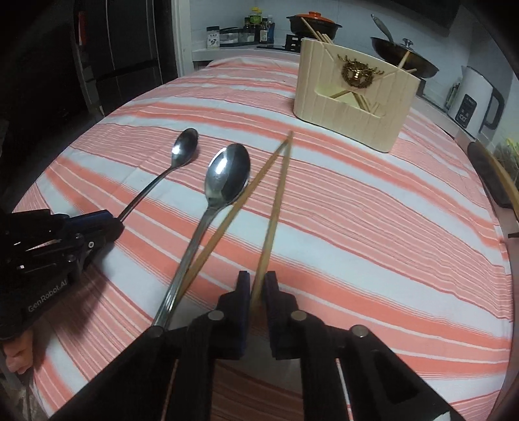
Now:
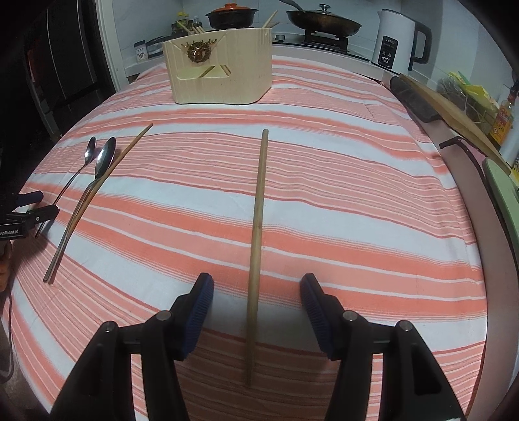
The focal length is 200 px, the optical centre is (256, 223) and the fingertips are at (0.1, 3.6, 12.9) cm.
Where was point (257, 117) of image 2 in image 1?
[404, 178]
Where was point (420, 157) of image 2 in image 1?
[496, 245]
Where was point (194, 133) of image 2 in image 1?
[356, 181]
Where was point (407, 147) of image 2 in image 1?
[490, 234]
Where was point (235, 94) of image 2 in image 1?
[378, 139]
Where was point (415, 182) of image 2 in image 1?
[493, 270]
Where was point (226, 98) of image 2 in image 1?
[366, 139]
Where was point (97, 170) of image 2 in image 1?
[216, 189]
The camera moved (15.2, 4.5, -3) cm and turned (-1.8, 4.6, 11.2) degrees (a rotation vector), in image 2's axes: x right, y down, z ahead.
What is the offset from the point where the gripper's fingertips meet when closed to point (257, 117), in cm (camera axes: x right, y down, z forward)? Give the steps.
Same point in image 1: (404, 178)
Lens distortion: too large to triangulate
Depth by eye ≈ 23.7 cm
Right of the camera ≈ 0.2 cm
Down from the camera ≈ -14.1 cm
From the fingertips = (right, down, depth) − fingertips = (0.2, -14.1, 23.7) − (0.1, 3.6, 12.9) = (0.1, -17.7, 10.8) cm
If I closed now, would that point be between the fingertips? no
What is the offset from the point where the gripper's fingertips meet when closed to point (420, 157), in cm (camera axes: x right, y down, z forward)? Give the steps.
Same point in image 1: (496, 245)
Lens distortion: too large to triangulate
Depth by eye ≈ 18.9 cm
Right of the camera ≈ 22.2 cm
Down from the camera ≈ -9.0 cm
From the fingertips = (right, down, depth) − fingertips = (22.2, -9.0, 18.9) − (0.1, 3.6, 12.9) = (22.1, -12.6, 6.0) cm
If I closed now, would that point be between the fingertips? no
